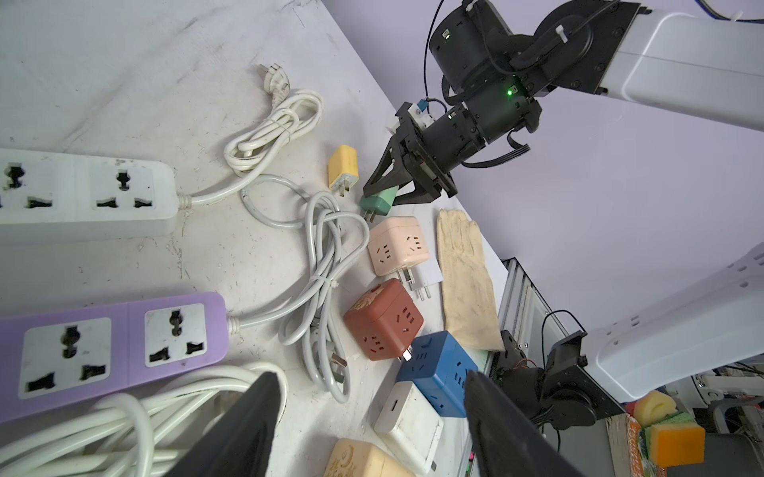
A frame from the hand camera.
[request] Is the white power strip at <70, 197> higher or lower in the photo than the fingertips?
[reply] higher
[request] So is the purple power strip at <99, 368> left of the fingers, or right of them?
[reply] left
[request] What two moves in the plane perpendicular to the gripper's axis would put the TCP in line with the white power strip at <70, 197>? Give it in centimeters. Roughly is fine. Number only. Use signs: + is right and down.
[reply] -20, -3
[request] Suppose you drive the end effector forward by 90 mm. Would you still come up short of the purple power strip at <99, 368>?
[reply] no
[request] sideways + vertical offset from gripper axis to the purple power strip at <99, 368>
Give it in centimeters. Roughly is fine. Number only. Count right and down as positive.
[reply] -16, 4
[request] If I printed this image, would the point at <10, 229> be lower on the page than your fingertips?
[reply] no
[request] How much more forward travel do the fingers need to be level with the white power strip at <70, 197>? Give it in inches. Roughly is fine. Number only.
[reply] 4
